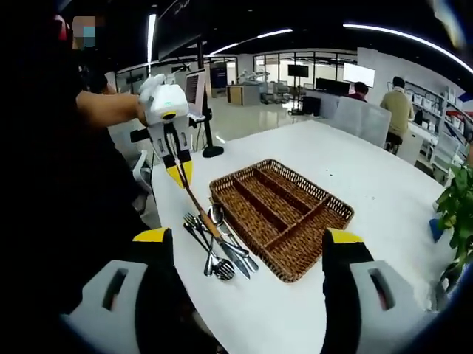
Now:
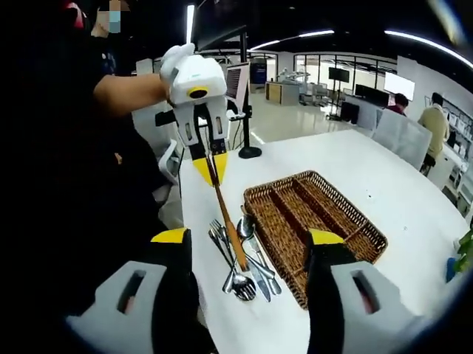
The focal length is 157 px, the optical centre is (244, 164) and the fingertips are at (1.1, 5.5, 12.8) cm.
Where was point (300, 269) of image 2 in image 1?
[269, 243]
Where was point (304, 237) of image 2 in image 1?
[270, 216]
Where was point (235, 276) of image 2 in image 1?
[212, 259]
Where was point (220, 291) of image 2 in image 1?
[202, 275]
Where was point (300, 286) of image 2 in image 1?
[274, 259]
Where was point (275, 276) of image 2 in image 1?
[249, 254]
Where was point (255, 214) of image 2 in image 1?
[222, 202]
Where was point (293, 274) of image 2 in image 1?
[265, 250]
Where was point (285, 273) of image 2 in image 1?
[257, 250]
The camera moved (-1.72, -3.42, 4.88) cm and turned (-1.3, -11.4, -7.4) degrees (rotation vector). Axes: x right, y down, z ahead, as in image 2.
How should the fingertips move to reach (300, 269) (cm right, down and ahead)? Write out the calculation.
Match in image 1: (269, 243)
Lens distortion: too large to triangulate
Depth: about 23.3 cm
Right of the camera: about 10.6 cm
Down from the camera: about 20.0 cm
From the fingertips = (right, down, depth) - fingertips = (10.6, 20.0, 23.3) - (1.1, 5.5, 12.8) = (9.5, 14.5, 10.5) cm
Between the fingers? no
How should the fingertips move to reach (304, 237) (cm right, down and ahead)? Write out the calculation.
Match in image 1: (270, 216)
Lens distortion: too large to triangulate
Depth: about 32.3 cm
Right of the camera: about 14.1 cm
Down from the camera: about 17.3 cm
From the fingertips = (right, down, depth) - fingertips = (14.1, 17.3, 32.3) - (1.1, 5.5, 12.8) = (13.0, 11.8, 19.5) cm
Between the fingers? no
